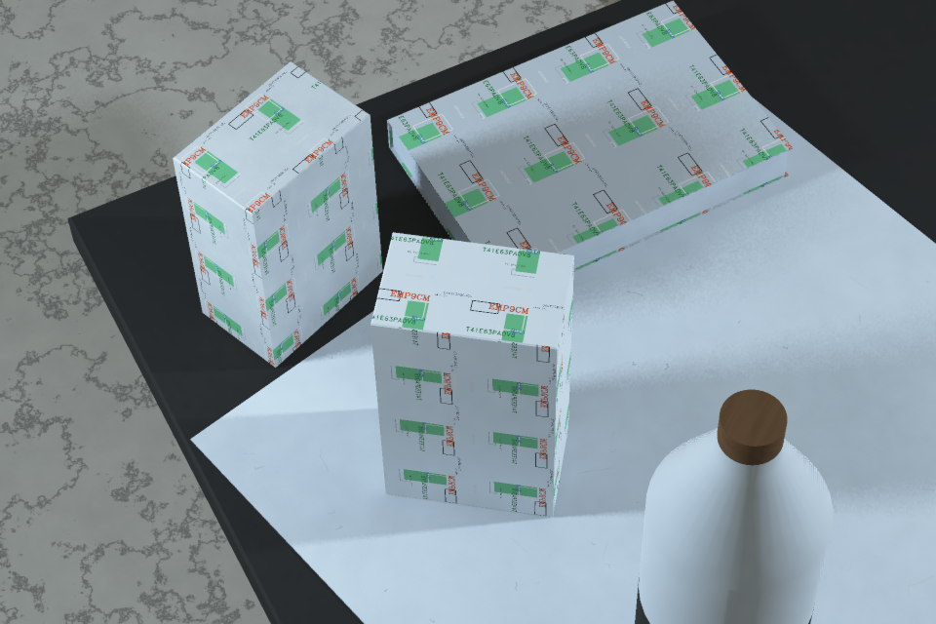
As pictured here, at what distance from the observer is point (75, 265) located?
103.71 inches

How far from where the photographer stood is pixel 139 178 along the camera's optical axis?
270.8 centimetres

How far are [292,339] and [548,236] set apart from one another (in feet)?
0.567

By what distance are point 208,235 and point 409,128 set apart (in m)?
0.192

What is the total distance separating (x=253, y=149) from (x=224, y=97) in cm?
149.5

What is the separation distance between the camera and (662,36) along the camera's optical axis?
1.517m

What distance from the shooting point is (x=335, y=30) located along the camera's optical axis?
2.841m

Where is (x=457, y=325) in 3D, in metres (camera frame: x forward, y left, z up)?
(1.204, 0.005, -0.007)

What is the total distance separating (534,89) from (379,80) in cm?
131.6

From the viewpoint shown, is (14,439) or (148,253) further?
(14,439)

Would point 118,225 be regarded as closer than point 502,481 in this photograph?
No

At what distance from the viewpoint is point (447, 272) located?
1.224m

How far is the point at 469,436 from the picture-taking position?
4.196 ft

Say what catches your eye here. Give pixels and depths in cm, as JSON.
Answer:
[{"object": "book", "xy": [592, 142], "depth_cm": 146.5}, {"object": "box", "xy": [282, 212], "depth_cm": 130.2}]

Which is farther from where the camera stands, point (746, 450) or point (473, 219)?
point (473, 219)

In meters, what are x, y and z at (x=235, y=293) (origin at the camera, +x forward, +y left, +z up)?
(1.370, 0.140, 0.011)

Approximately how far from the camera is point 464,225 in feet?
4.683

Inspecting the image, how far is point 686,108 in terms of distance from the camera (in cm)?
148.0
